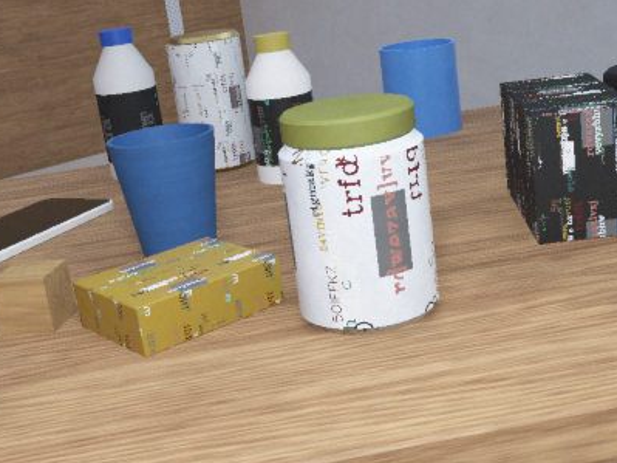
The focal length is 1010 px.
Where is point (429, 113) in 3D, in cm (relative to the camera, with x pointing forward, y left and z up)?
(93.8, -11.3, 11.0)

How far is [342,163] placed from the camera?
484 millimetres

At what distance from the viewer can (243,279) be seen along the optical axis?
0.56 m

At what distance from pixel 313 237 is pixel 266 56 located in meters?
0.36

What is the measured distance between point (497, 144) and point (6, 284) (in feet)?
1.53

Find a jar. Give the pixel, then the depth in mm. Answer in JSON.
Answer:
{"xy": [359, 212], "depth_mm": 491}

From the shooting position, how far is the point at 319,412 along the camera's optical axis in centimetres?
44.1

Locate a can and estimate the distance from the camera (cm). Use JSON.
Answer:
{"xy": [214, 92], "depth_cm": 89.3}

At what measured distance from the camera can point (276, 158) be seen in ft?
2.76

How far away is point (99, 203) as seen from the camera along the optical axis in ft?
2.72

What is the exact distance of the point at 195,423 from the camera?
447mm

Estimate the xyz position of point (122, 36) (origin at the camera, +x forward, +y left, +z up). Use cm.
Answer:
(91.5, 16.7, 17.5)

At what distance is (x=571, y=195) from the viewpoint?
0.60 m

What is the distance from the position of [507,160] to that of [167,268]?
272 millimetres

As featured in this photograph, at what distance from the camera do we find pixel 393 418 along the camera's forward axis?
1.397 ft

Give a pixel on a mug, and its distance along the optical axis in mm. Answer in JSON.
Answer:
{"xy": [426, 82], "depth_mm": 930}
